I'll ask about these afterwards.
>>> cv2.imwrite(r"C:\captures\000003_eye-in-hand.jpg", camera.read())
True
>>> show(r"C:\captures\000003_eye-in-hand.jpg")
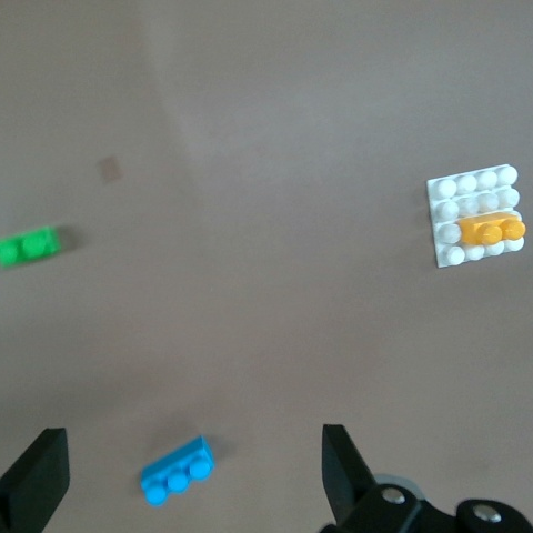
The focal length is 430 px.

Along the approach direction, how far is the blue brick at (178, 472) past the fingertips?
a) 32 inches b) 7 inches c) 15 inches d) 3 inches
c)
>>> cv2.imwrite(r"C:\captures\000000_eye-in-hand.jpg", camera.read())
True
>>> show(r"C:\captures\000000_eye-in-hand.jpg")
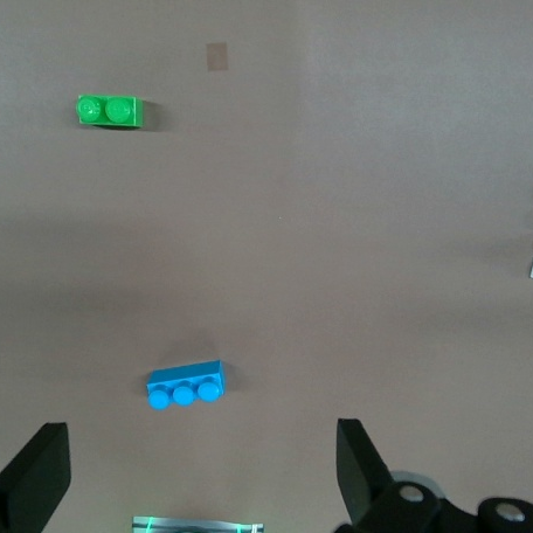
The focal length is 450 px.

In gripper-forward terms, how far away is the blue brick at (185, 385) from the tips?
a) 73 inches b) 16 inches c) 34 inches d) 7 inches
b)
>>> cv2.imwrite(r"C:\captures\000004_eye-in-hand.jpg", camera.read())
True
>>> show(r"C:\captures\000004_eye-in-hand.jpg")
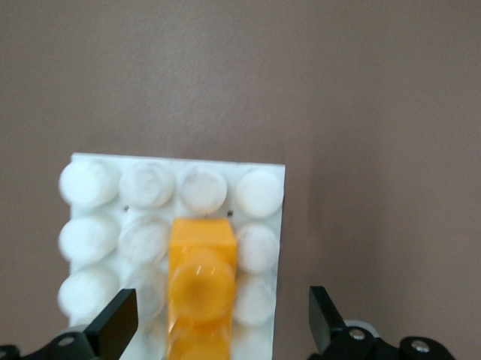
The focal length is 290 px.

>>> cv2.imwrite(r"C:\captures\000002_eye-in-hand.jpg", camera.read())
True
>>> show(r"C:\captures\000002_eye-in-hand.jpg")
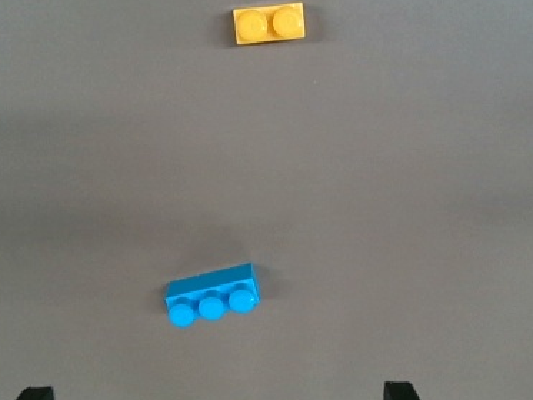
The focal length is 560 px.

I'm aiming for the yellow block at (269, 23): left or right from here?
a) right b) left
a)
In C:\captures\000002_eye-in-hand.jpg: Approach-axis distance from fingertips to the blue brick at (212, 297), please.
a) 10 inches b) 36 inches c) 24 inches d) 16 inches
d)
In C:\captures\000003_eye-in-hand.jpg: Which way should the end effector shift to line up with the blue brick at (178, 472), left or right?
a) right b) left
b)
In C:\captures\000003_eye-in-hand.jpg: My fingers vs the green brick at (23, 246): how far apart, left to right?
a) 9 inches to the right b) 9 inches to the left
b)
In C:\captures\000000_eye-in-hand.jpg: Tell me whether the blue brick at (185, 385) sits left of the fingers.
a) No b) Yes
b)
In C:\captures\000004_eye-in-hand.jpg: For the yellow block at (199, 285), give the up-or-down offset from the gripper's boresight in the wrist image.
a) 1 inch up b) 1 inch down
a)
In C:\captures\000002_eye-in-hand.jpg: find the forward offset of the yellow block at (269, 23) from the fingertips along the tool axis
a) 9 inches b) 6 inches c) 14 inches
c)
